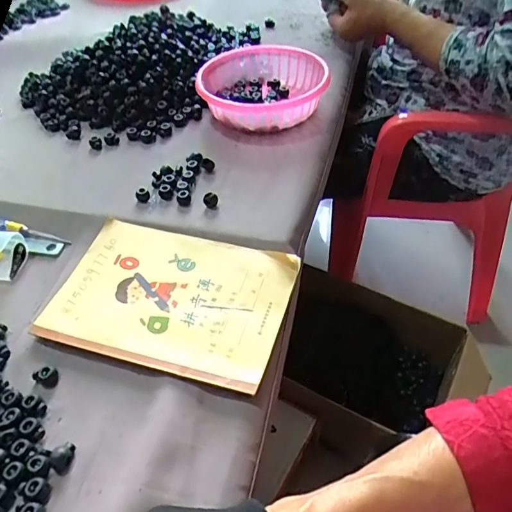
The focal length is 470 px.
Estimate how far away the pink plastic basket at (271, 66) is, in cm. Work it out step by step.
Endpoints: (195, 82), (330, 82)
Actual size ≈ 17.5 cm
Size in the image = 330 − 195 = 135 px
Distance = focal length × actual size ÷ size in the image = 470 × 17.5 ÷ 135 = 60.9 cm
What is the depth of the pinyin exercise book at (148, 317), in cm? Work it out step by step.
Endpoints: (67, 277), (278, 333)
Actual size ≈ 19.7 cm
Size in the image = √((278 − 67)² + (333 − 277)²) = 218 px
Distance = focal length × actual size ÷ size in the image = 470 × 19.7 ÷ 218 = 42.5 cm
